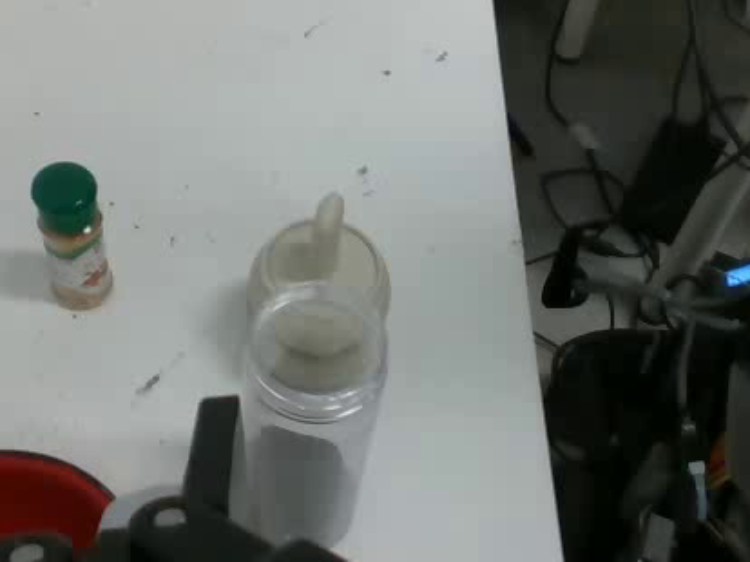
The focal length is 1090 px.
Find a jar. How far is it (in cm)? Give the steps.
Position in the image: (64, 191)
Opposite edges: (44, 240), (101, 231)
Apparent span = √((101 − 44)² + (240 − 231)²) = 58 px
Actual span ≈ 3.2 cm
Distance from the camera = focal length × actual span ÷ apparent span = 1090 × 3.2 ÷ 58 = 60.1 cm
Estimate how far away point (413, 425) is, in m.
0.652
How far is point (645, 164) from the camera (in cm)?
148.7
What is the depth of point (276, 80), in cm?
80.7
